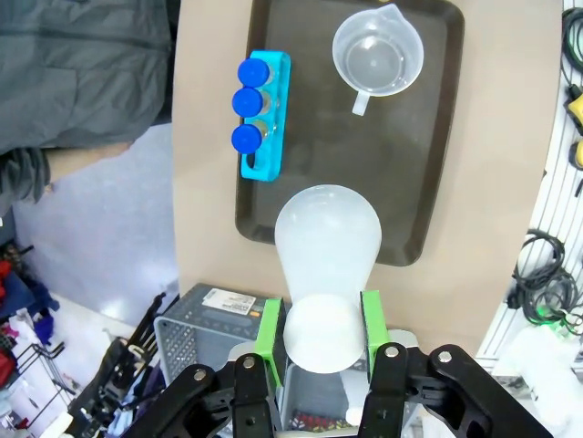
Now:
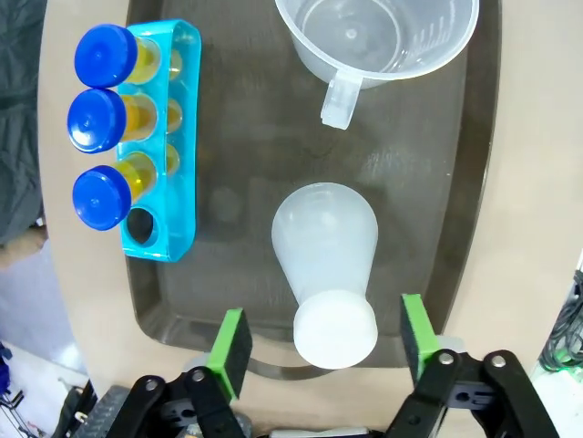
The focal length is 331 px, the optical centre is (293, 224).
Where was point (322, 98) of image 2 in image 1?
[354, 98]
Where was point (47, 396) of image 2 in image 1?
[89, 347]
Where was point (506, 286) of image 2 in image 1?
[472, 223]
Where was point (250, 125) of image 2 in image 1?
[315, 110]
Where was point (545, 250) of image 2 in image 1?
[501, 201]
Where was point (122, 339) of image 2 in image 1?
[215, 244]
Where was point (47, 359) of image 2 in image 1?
[95, 310]
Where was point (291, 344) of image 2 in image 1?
hidden
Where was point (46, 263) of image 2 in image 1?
[108, 220]
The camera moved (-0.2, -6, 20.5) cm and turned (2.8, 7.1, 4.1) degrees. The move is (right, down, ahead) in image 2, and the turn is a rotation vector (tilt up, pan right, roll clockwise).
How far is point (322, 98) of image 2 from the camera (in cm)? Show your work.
Same point in image 1: (354, 98)
Lens distortion: too large to triangulate
Depth by eye ≈ 23.7 cm
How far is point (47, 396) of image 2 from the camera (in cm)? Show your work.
Same point in image 1: (89, 347)
Lens distortion: too large to triangulate
Depth by eye ≈ 177.8 cm
